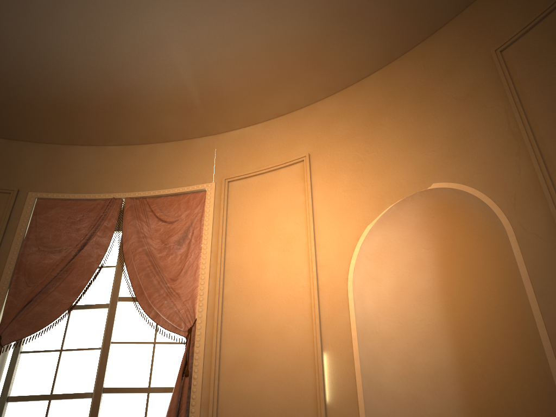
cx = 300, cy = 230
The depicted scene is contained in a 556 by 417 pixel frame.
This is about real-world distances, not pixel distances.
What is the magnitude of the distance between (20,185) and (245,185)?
1.75 metres

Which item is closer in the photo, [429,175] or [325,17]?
[429,175]

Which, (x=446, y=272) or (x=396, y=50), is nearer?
(x=446, y=272)

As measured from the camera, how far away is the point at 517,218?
7.56 feet

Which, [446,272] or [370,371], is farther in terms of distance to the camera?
[446,272]

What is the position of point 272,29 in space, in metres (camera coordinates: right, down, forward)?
(-0.18, -1.30, 3.12)

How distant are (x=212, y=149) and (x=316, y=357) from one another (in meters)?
1.95

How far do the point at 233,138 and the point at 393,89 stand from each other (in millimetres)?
1318

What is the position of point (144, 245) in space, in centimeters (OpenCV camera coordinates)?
(-113, 10, 349)

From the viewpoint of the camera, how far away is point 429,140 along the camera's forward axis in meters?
2.88

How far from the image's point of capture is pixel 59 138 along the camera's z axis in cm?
389

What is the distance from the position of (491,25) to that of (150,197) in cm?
262

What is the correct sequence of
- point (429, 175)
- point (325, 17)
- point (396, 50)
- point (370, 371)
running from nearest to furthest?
point (370, 371) < point (429, 175) < point (325, 17) < point (396, 50)

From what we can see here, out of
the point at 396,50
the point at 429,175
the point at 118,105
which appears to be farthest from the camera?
the point at 118,105

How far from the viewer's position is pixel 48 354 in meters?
3.28

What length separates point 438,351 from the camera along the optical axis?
276 cm

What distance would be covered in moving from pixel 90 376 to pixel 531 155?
2.97 metres

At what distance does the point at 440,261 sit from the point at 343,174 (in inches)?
33.3

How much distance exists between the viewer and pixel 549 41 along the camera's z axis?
2467 mm

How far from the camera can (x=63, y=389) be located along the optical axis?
3154mm

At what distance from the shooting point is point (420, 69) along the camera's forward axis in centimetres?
316

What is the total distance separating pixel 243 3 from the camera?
296cm

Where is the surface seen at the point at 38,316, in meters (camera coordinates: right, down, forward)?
(-1.73, 0.56, 3.17)
